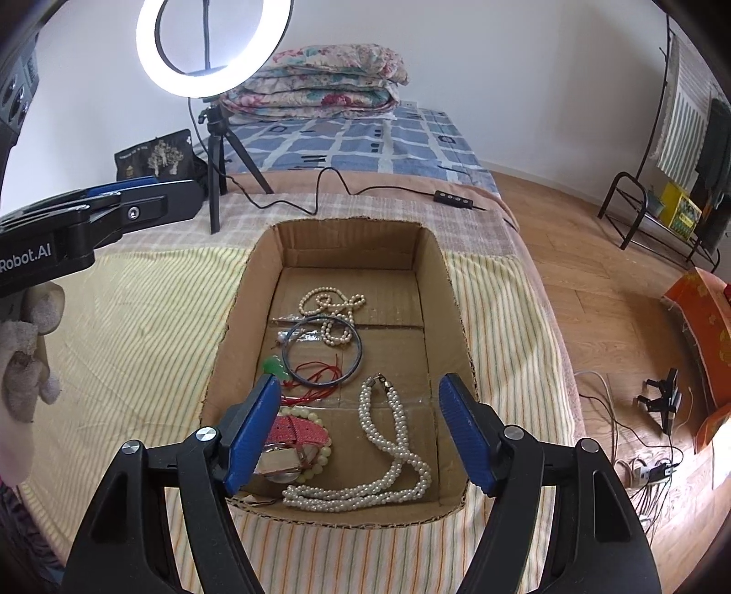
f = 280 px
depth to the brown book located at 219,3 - Not in view.
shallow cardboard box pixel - 348,245
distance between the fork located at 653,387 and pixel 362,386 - Not in frame.
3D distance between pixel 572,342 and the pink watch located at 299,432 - 81cm.
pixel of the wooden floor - 590,292
